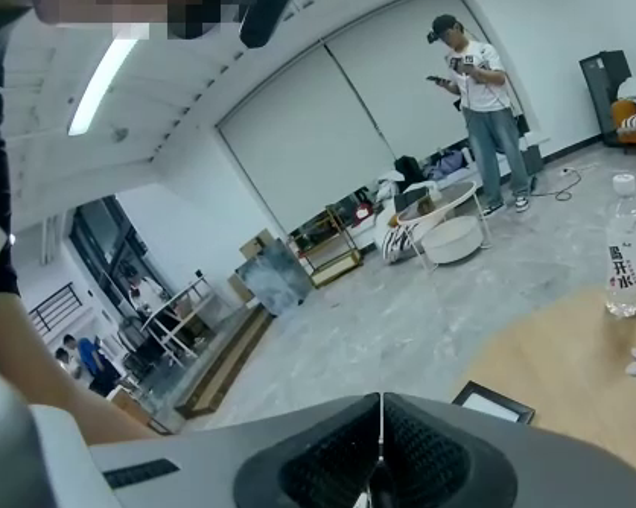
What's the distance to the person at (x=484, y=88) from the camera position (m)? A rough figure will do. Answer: It's about 1.20 meters away.
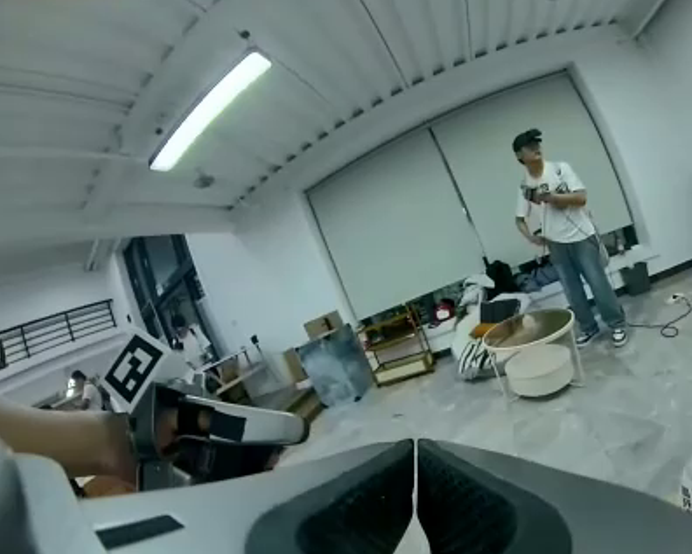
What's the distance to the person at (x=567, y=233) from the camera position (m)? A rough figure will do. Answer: It's about 1.43 meters away.
